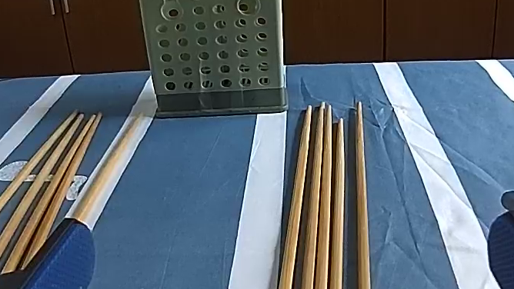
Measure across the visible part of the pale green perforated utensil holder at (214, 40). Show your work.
Actual span ~ 12.8 cm
Edges: (146, 38), (282, 32)
Apparent span = sqrt((282 - 146)**2 + (38 - 32)**2) = 136 px
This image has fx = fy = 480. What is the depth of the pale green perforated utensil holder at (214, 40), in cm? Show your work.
Distance from the camera = focal length * actual span / apparent span = 480 * 12.8 / 136 = 45.2 cm
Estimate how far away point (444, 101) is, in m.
0.47
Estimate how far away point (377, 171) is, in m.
0.36
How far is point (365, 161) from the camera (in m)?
0.38
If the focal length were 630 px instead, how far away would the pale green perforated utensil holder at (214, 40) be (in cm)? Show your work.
Distance from the camera = focal length * actual span / apparent span = 630 * 12.8 / 136 = 59.3 cm
